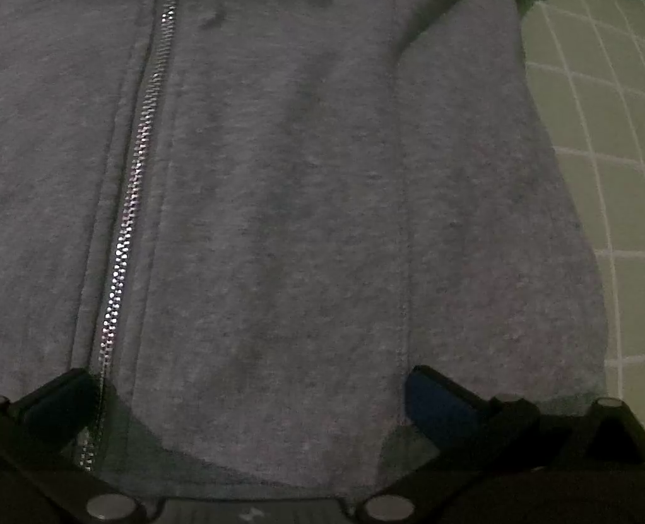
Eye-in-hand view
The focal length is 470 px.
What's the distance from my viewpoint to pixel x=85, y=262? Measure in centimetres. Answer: 14 centimetres
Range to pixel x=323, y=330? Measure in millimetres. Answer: 146 millimetres
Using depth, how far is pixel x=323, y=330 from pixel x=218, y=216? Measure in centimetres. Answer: 5 centimetres
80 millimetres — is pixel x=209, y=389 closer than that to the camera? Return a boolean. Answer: false
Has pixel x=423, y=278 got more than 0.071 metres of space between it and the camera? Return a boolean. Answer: true
